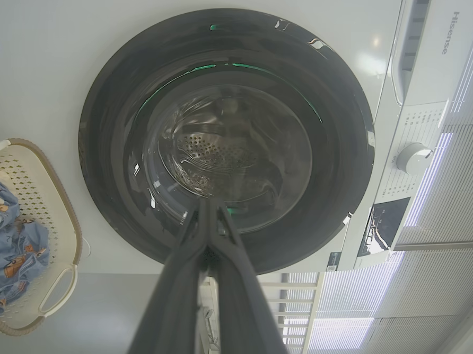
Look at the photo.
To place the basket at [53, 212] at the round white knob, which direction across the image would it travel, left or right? Right.
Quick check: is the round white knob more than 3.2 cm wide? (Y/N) Y.
